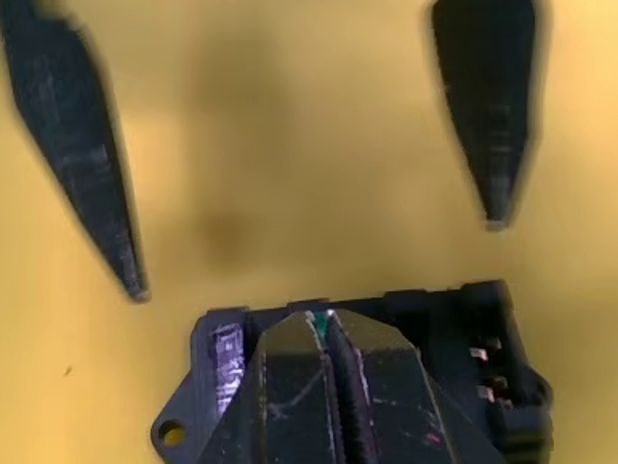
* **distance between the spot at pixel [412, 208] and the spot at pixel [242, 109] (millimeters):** 55
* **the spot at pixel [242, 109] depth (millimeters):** 175
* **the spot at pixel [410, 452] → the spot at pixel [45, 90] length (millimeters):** 91
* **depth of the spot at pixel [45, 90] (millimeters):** 114
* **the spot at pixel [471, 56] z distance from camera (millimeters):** 130
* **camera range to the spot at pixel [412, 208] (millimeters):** 158
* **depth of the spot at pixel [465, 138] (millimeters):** 132
